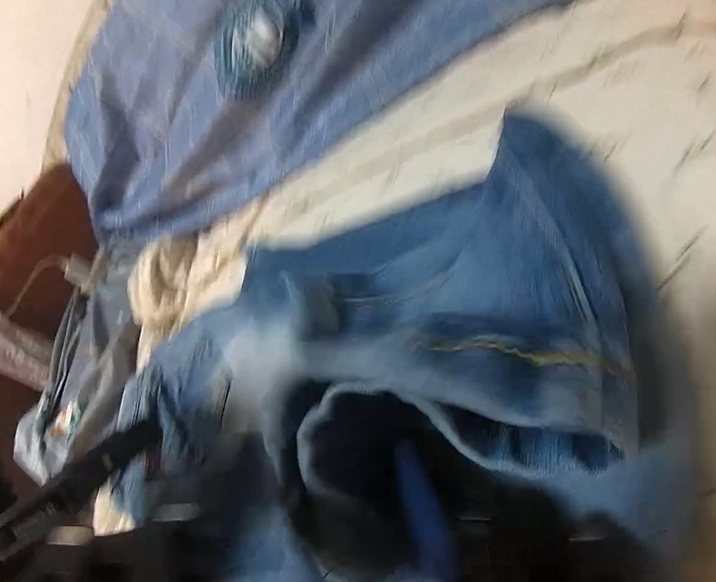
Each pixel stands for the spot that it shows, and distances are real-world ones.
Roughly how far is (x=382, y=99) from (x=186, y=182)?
304 millimetres

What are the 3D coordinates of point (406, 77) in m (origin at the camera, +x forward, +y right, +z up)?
(0.321, 0.051, 0.210)

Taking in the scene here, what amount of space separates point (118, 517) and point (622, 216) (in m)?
0.572

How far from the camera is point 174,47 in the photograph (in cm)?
39.1

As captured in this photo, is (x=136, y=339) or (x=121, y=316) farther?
(x=121, y=316)

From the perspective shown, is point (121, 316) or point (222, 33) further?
point (121, 316)

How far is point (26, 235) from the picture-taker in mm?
741

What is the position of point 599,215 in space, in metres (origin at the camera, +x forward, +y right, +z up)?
(0.123, 0.095, 0.033)

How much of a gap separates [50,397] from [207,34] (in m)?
0.632

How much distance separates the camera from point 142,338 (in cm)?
48.8

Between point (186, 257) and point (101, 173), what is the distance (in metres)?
0.255

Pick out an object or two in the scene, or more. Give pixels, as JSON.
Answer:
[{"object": "wall", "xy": [14, 36]}]

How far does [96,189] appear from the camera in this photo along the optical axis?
54.8 centimetres

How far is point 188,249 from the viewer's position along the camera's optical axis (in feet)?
1.776

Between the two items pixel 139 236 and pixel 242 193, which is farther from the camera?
pixel 139 236

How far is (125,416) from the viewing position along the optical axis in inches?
13.07

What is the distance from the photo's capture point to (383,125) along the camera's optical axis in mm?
330

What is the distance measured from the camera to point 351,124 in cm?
36.7
